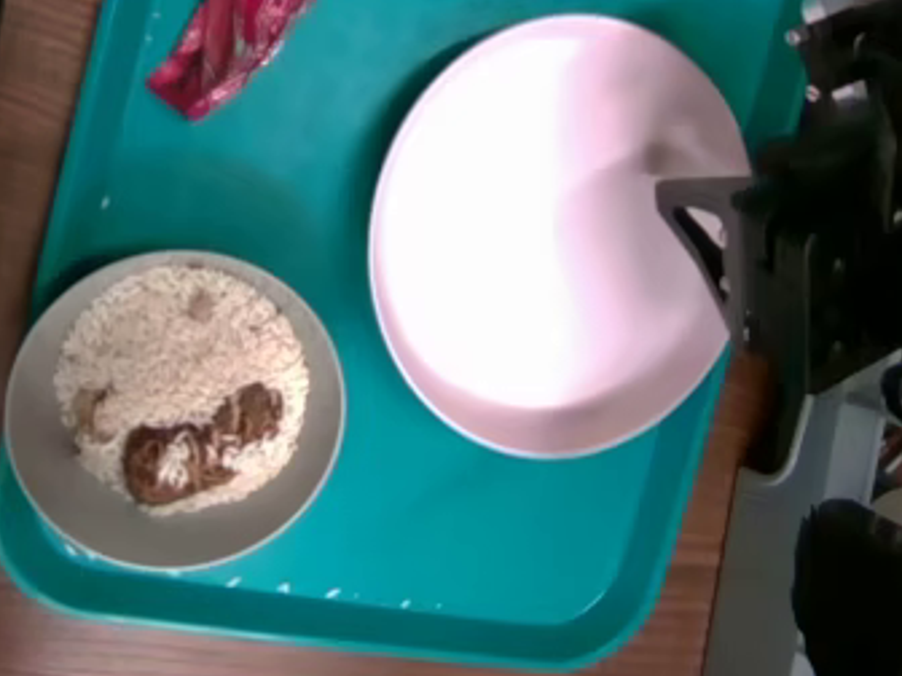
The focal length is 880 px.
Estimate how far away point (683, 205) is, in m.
0.346
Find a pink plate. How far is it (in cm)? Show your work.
Pixel: (546, 307)
Endpoints: (526, 455), (582, 16)
Apparent size = √((582 − 526)² + (455 − 16)²) = 443 px
Actual size ≈ 19.2 cm
Distance from the camera = focal length × actual size ÷ apparent size = 880 × 19.2 ÷ 443 = 38.1 cm
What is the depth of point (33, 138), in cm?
33.5
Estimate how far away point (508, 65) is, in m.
0.363
